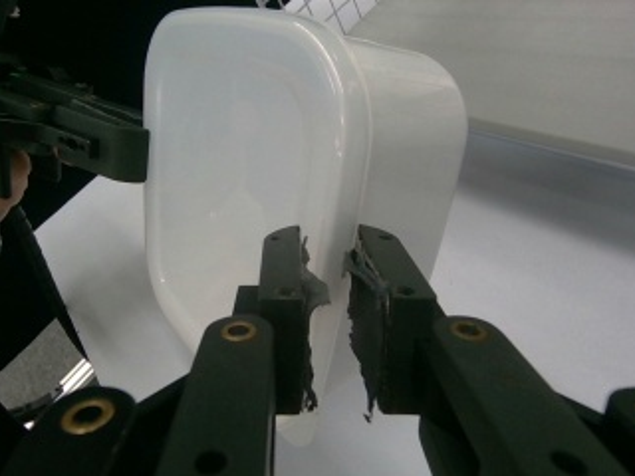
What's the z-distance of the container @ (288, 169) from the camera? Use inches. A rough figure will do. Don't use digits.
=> four inches
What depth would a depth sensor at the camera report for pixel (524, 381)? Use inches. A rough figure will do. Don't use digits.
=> two inches
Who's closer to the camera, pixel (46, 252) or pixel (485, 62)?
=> pixel (485, 62)
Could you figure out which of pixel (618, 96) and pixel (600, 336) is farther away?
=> pixel (618, 96)
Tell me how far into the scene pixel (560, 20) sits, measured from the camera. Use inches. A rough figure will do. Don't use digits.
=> twelve inches
